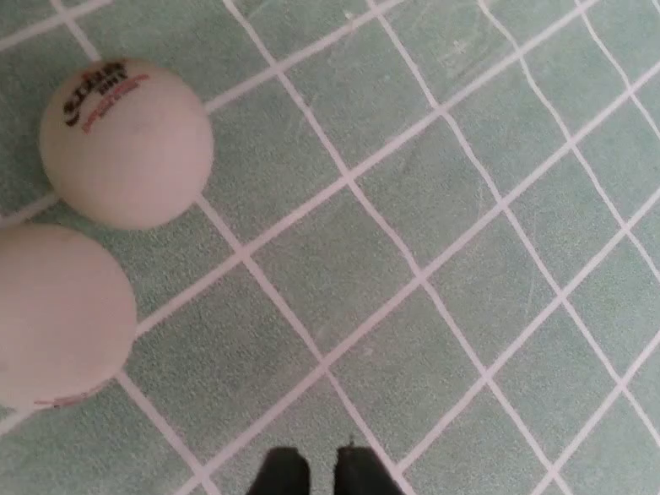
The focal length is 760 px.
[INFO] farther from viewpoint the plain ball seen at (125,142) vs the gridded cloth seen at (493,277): the gridded cloth
